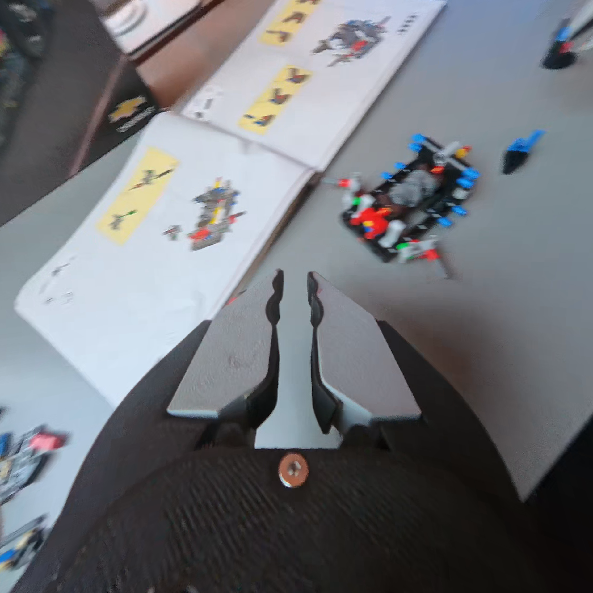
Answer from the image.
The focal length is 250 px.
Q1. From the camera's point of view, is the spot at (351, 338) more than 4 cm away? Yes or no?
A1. Yes.

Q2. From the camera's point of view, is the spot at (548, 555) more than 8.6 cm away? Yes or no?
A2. Yes.

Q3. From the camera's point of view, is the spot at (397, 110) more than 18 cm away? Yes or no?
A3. Yes.

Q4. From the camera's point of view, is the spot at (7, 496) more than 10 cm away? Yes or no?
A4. Yes.

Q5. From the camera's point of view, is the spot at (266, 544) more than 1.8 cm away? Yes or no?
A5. Yes.

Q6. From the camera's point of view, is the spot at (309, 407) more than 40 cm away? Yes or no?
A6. No.

